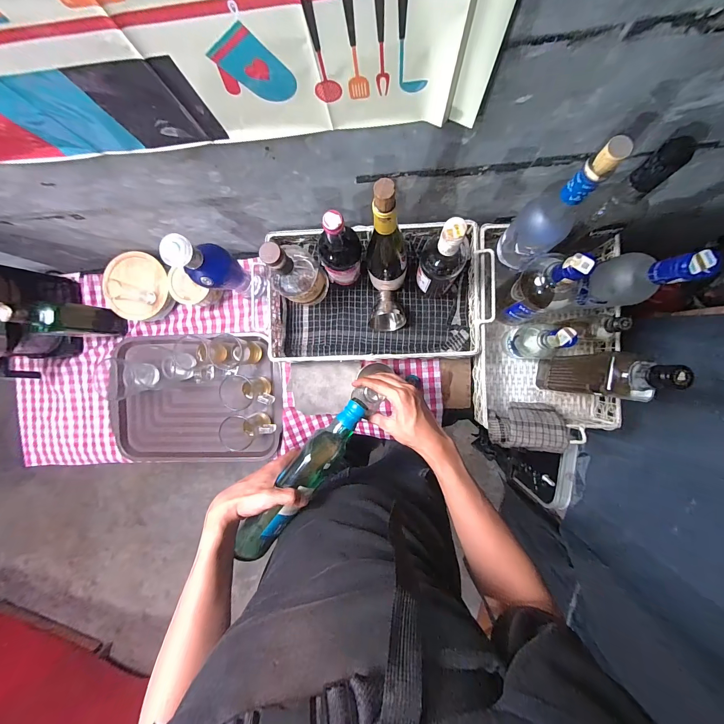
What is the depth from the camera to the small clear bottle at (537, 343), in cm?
56.5
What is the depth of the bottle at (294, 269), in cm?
58.4
